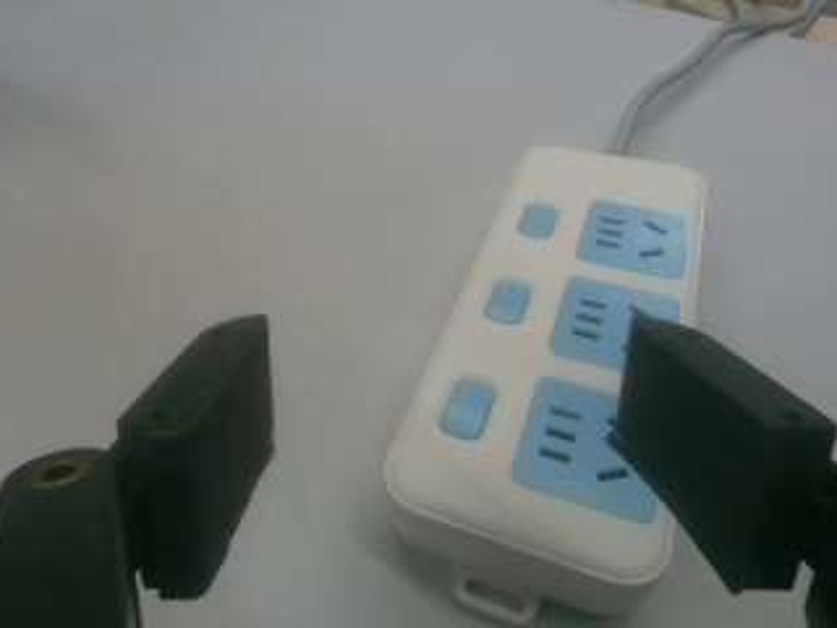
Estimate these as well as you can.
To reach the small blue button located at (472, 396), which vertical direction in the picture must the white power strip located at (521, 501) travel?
up
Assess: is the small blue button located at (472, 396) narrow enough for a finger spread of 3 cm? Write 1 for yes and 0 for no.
1
